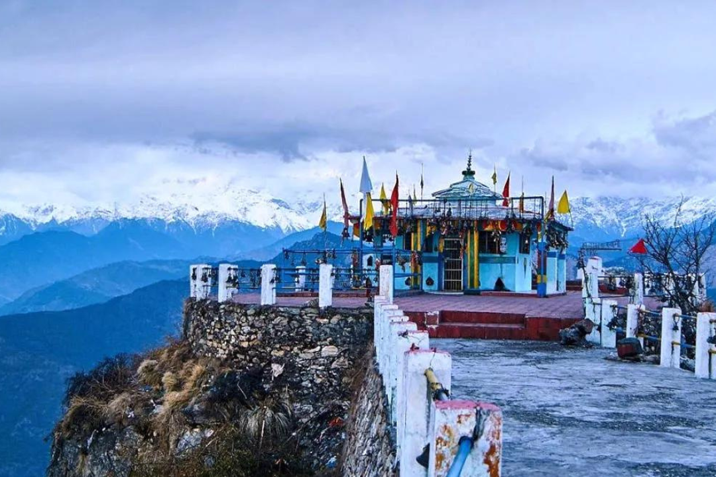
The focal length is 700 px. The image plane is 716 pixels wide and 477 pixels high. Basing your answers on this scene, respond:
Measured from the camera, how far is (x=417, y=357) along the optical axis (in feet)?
15.6

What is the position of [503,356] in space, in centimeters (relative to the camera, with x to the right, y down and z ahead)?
(237, 192, 1138)

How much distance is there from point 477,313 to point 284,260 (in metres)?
6.91

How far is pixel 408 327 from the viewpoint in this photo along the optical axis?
6.82 m

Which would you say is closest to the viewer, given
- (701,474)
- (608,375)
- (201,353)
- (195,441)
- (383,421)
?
(701,474)

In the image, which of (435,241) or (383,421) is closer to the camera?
(383,421)

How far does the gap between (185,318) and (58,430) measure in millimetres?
3883

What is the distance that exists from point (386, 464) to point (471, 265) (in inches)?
644

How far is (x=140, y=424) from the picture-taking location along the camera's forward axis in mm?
14555

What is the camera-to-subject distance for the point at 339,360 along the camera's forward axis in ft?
45.8

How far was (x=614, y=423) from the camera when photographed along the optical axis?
6598mm

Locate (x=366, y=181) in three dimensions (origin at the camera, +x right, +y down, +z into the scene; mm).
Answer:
(246, -1700, 20703)

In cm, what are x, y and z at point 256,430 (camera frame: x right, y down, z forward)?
(-186, 352, 1282)

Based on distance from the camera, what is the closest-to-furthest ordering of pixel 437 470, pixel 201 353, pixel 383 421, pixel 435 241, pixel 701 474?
pixel 437 470, pixel 701 474, pixel 383 421, pixel 201 353, pixel 435 241

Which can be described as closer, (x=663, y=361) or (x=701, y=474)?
(x=701, y=474)

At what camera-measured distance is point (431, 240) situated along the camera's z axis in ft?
74.4

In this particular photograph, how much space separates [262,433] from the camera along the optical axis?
12.7 meters

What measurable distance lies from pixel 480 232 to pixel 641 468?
17.6 meters

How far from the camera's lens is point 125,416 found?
14859 millimetres

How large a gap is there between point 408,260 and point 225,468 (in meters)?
12.4

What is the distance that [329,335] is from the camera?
46.1 feet

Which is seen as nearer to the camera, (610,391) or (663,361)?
(610,391)

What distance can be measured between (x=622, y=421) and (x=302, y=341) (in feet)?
27.5
